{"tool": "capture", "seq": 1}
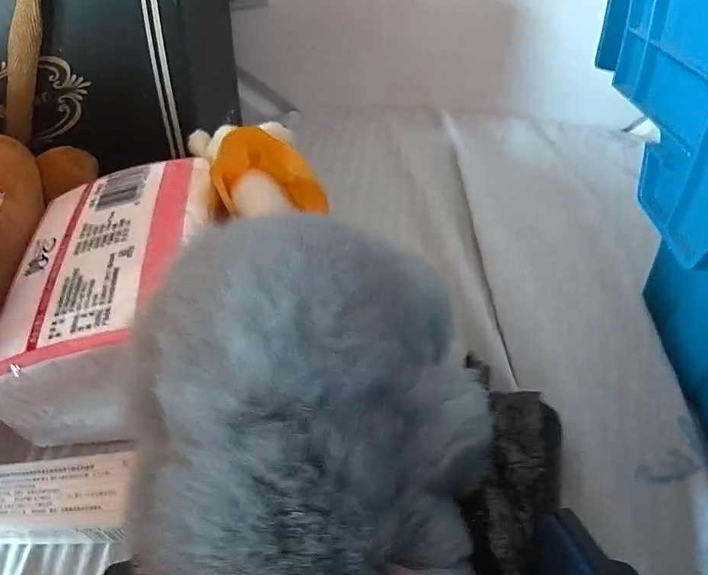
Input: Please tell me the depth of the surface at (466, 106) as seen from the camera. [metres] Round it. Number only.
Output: 0.35
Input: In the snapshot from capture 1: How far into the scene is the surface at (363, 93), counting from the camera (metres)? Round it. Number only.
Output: 0.34
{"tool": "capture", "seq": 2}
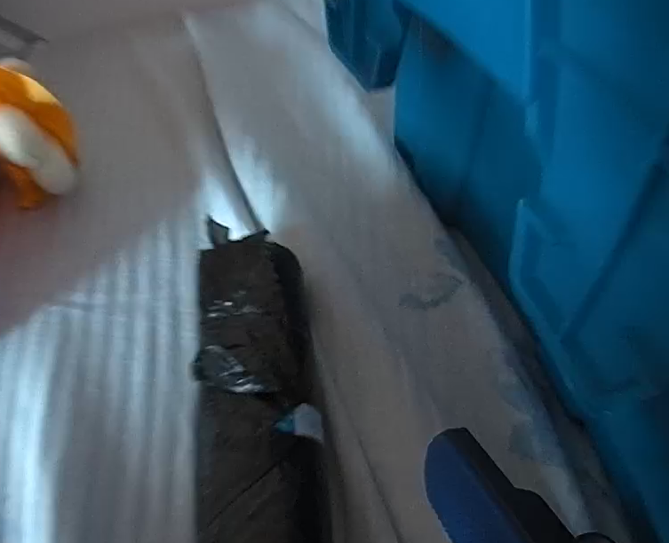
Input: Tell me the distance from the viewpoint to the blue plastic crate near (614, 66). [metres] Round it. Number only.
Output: 0.08
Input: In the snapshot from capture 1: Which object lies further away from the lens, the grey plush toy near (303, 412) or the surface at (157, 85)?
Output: surface at (157, 85)
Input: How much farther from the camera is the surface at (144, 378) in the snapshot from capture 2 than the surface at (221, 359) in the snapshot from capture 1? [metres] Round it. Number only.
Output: 0.08
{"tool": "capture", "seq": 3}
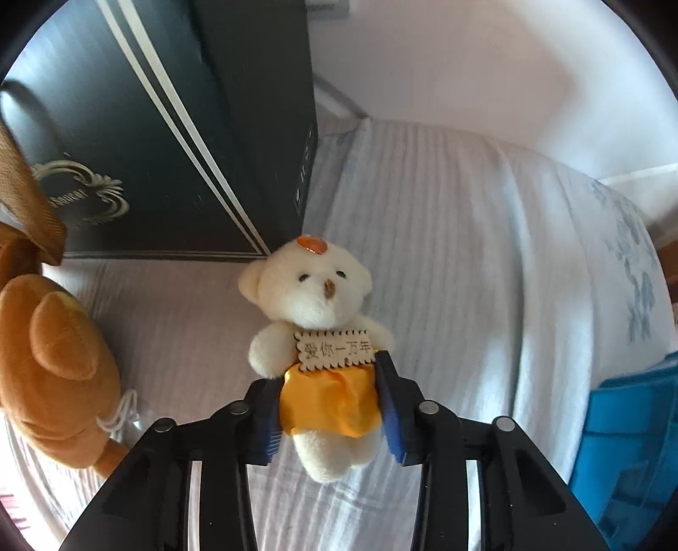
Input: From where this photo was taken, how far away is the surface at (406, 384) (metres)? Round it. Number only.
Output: 0.09
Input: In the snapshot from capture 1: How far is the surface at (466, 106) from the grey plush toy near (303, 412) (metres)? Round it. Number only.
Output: 0.33
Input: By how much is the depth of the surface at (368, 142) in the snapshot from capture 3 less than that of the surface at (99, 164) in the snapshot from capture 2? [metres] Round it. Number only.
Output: 0.06
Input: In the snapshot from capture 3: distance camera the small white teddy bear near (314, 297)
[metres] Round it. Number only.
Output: 0.11
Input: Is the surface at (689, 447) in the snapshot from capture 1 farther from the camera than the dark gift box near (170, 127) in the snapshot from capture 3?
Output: yes
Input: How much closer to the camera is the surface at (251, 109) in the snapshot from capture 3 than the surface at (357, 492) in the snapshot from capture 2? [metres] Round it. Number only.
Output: 0.08
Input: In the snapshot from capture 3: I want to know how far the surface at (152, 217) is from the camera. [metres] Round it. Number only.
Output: 0.10
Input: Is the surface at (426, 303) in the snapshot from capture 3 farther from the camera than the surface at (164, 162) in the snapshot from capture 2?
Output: no
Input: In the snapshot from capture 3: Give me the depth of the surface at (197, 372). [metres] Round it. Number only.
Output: 0.13
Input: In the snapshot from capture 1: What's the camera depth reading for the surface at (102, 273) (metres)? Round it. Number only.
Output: 0.14
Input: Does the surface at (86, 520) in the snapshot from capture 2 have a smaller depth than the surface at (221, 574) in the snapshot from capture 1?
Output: no
